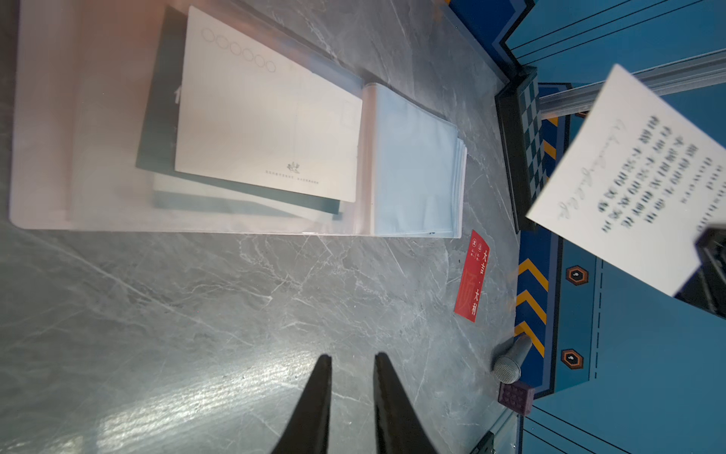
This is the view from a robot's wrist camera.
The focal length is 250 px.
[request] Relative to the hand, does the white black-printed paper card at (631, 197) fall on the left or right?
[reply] Right.
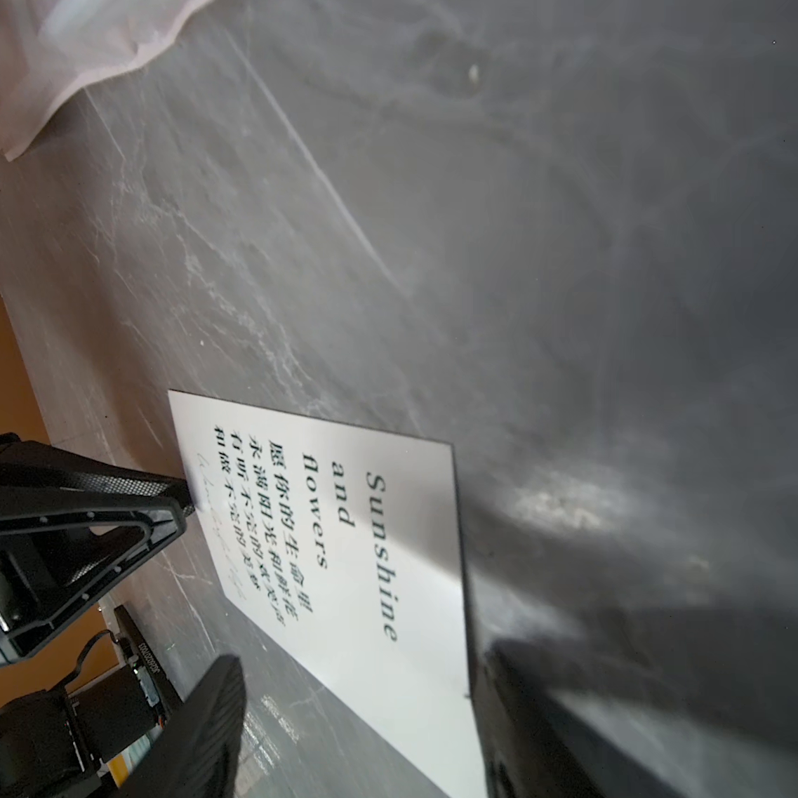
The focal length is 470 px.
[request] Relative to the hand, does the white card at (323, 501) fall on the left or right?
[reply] Left.
